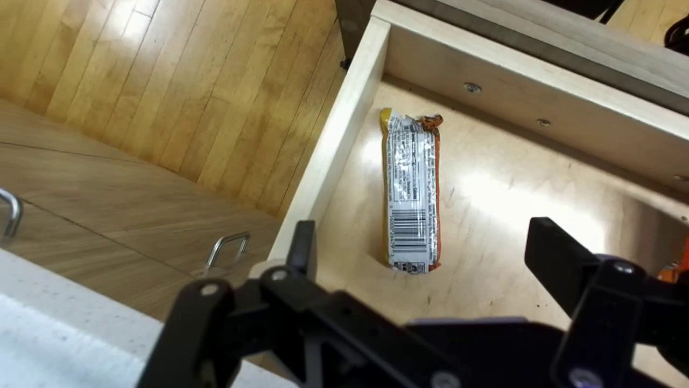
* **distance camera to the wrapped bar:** 11 in
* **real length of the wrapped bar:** 5 in
